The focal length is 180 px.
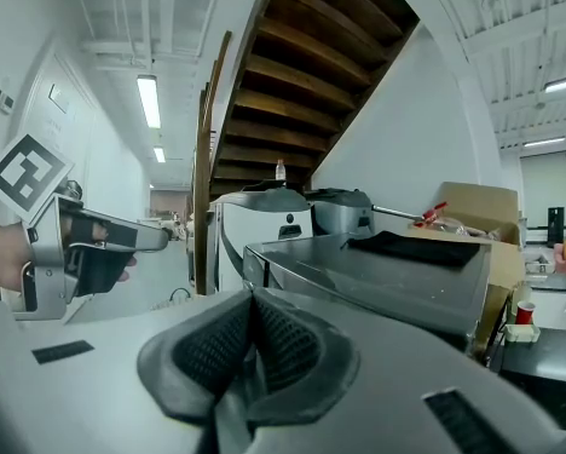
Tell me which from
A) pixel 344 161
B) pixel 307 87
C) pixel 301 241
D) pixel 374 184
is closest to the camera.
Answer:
pixel 301 241

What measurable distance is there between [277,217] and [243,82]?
105.1 cm

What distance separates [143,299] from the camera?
5.198ft

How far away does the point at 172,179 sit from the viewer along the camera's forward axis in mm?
3760

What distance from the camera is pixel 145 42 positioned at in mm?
731

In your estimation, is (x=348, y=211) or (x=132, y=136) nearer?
(x=348, y=211)

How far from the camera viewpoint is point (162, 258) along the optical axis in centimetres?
292.7

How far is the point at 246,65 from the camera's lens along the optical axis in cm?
90.9

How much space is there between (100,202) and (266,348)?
2820 mm

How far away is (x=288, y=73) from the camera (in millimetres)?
1087

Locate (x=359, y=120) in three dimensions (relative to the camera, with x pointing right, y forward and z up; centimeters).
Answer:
(79.1, 157.4, 101.6)

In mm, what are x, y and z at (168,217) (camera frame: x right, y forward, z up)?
(-2718, 3851, 166)

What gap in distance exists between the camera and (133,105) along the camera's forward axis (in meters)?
1.769

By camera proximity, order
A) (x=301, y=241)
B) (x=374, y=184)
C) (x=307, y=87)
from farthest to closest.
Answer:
(x=374, y=184) → (x=307, y=87) → (x=301, y=241)

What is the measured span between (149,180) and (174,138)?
49.91 inches

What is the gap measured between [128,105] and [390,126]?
3366mm

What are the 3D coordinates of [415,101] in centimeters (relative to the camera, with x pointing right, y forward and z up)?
(114.4, 115.0, 97.6)

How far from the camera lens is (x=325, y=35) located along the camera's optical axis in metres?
0.904

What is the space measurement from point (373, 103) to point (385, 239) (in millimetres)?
1508

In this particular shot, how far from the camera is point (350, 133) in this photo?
5.573 feet

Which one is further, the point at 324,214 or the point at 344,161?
the point at 344,161

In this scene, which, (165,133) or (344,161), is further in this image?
(165,133)

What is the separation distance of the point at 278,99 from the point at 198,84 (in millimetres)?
1125
